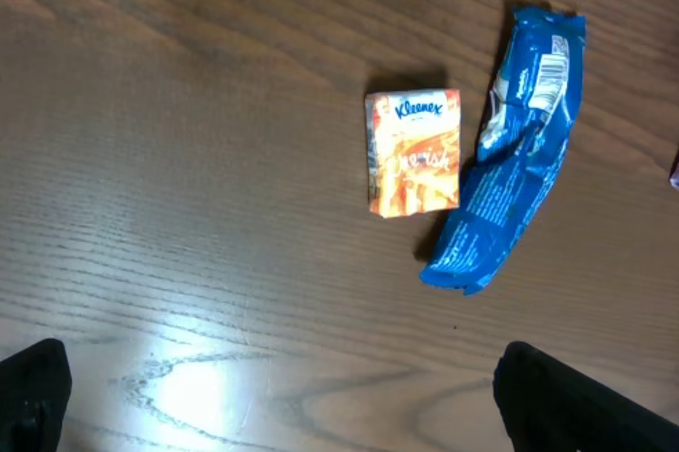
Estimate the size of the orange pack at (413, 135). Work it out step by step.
Actual size ≈ 7.2 cm
Endpoints: (412, 92), (417, 212)
Size in the image = √((417 − 412)² + (212 − 92)²) = 120 px
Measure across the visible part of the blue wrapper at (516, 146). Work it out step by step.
Actual size ≈ 18.9 cm
Endpoints: (464, 292), (564, 14)
Size in the image = √((564 − 464)² + (292 − 14)²) = 295 px
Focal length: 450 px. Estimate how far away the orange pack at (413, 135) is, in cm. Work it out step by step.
Depth = focal length × actual size ÷ size in the image = 450 × 7.2 ÷ 120 = 27.0 cm
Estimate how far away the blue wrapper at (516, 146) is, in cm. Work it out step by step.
Depth = focal length × actual size ÷ size in the image = 450 × 18.9 ÷ 295 = 28.8 cm
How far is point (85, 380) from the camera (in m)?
0.290
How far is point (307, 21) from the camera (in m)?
0.267
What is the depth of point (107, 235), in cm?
27.2
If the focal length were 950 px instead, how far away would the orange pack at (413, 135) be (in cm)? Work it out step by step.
Depth = focal length × actual size ÷ size in the image = 950 × 7.2 ÷ 120 = 57.0 cm
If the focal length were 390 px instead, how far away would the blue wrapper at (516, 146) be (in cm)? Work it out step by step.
Depth = focal length × actual size ÷ size in the image = 390 × 18.9 ÷ 295 = 25.0 cm
